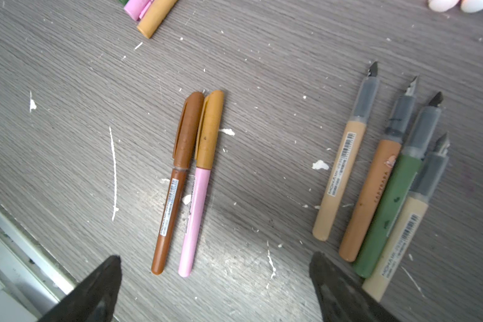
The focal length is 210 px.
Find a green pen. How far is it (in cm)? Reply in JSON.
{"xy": [409, 162], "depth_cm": 13.3}
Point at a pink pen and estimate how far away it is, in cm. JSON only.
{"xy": [207, 134], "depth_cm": 15.8}
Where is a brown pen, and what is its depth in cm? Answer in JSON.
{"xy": [193, 104], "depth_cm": 16.3}
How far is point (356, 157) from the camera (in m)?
0.148
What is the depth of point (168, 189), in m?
0.175
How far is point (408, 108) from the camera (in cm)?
13.6
